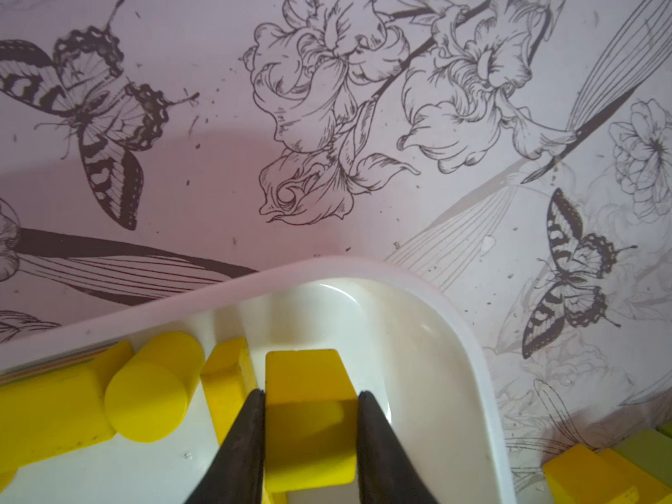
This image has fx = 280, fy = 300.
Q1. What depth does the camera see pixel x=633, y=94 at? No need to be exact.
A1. approximately 18 centimetres

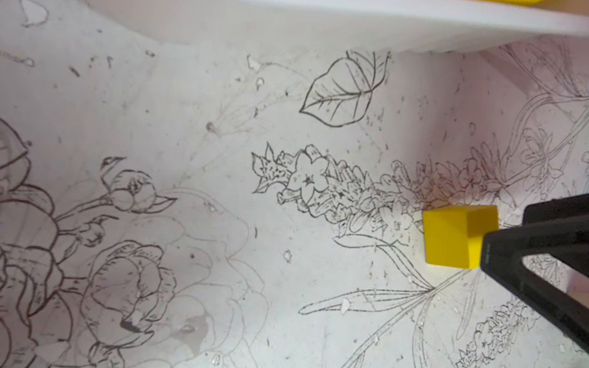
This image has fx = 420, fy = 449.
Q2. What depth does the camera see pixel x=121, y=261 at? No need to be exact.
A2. approximately 13 centimetres

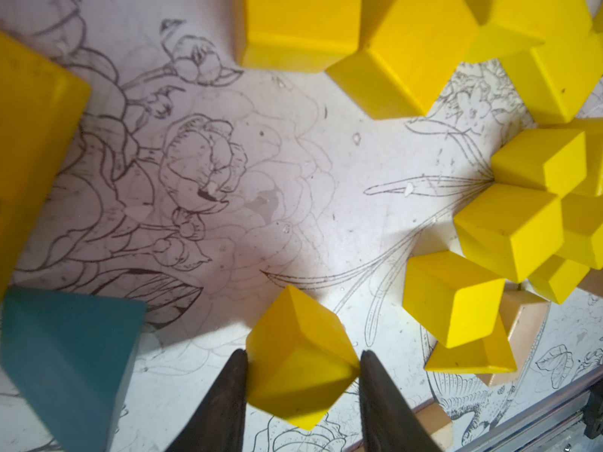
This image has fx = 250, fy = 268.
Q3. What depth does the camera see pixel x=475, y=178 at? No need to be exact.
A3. approximately 13 centimetres

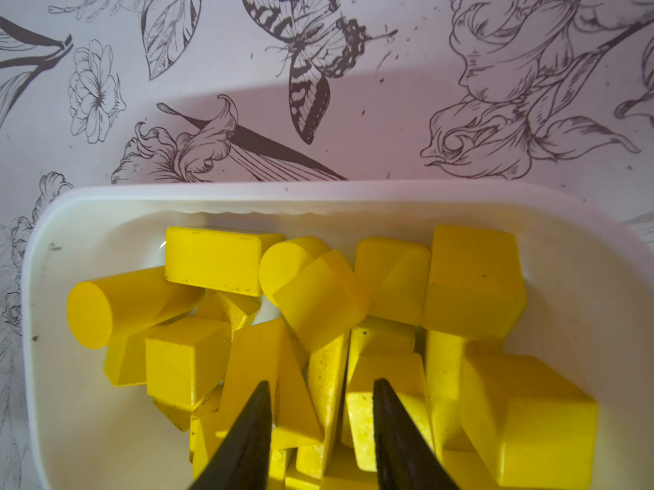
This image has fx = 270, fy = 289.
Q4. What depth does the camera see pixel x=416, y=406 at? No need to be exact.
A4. approximately 10 centimetres

